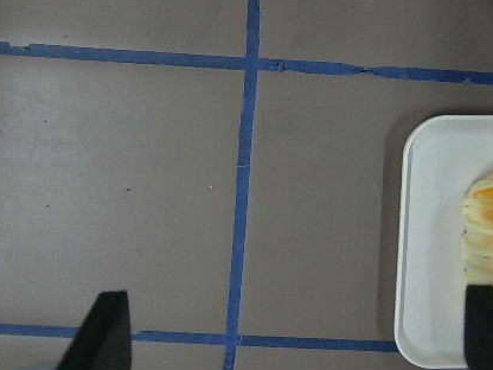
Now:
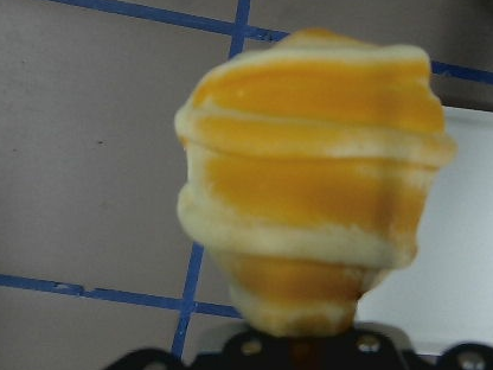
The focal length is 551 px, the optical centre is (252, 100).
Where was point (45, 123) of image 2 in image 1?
[74, 177]
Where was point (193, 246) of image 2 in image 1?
[230, 280]
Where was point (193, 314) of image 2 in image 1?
[239, 348]
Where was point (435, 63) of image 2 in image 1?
[455, 72]
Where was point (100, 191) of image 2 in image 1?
[134, 237]
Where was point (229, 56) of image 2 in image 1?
[244, 90]
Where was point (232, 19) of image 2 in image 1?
[243, 54]
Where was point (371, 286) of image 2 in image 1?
moved
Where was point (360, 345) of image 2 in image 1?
on the gripper
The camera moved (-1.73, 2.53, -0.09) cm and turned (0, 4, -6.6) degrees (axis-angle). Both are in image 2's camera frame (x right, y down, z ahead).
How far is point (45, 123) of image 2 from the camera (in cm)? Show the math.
In image 1: (74, 177)
Lens distortion: small
Without the rotation = (74, 177) rotated by (0, -4, 6.6) degrees = (23, 155)
Disparity in y = 155 − 123 = 32 px
Pixels from centre = 155 − 100 = 55 px
Depth = (focal length × move down − pixels from centre × move ahead) ÷ disparity = (551 × 2.53 − 55 × (-0.09)) ÷ 32 = (1394.03 − (-4.95)) ÷ 32 = 1398.98 ÷ 32 = 43.7 cm
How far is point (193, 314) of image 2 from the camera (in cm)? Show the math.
In image 1: (239, 348)
Lens distortion: small
Without the rotation = (239, 348) rotated by (0, -4, 6.6) degrees = (172, 344)
Disparity in y = 344 − 314 = 30 px
Pixels from centre = 344 − 100 = 244 px
Depth = (focal length × move down − pixels from centre × move ahead) ÷ disparity = (551 × 2.53 − 244 × (-0.09)) ÷ 30 = (1394.03 − (-21.96)) ÷ 30 = 1415.99 ÷ 30 = 47.2 cm
